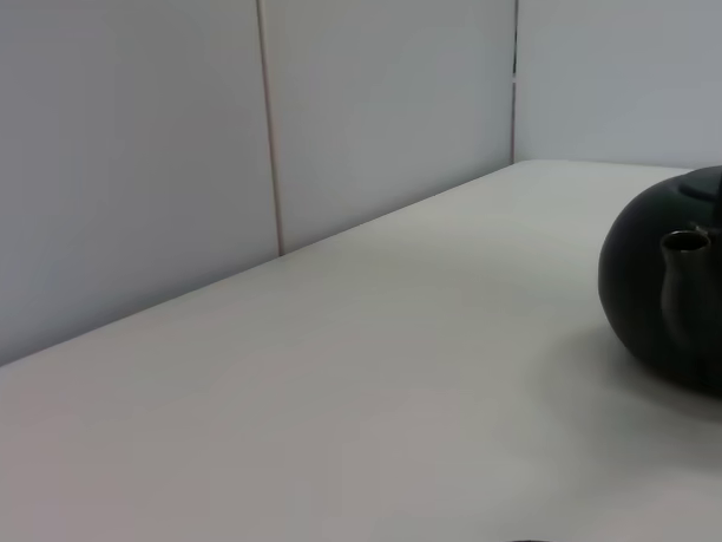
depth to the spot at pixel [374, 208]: 648mm.
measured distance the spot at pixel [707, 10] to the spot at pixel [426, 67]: 279mm.
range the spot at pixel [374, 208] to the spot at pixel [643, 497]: 421mm.
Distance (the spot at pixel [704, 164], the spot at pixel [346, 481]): 621mm.
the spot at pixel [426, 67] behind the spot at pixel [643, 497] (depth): 418mm.
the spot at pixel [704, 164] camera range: 749mm.
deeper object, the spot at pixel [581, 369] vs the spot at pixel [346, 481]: The spot at pixel [581, 369].
